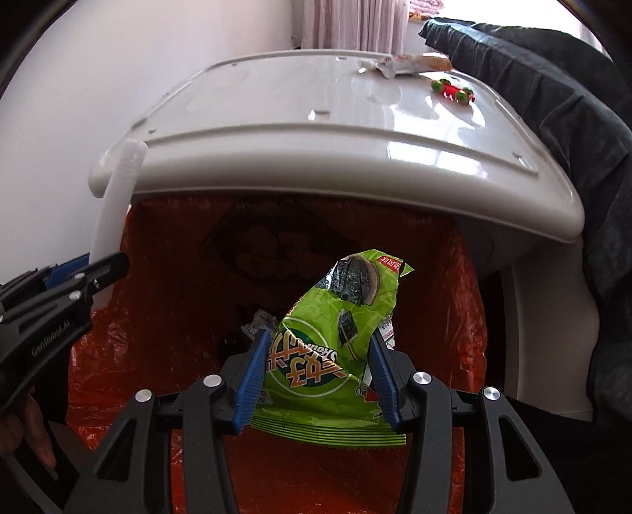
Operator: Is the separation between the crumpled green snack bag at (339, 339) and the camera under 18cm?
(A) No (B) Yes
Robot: B
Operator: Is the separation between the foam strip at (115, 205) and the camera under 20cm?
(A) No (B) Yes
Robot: B
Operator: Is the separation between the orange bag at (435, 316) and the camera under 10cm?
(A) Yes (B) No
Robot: B
